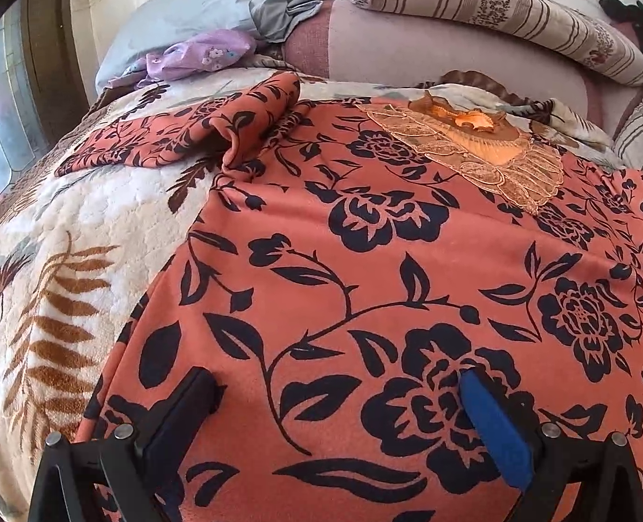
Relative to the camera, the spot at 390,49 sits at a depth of 44.2 centimeters.
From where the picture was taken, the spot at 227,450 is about 8.3 centimeters away.
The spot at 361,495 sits 7.1 centimeters from the camera.
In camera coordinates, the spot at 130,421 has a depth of 8.5 centimeters.
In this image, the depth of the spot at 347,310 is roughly 12.5 centimeters.
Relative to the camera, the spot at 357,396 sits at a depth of 9.7 centimeters.
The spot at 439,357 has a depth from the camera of 10.7 centimeters.
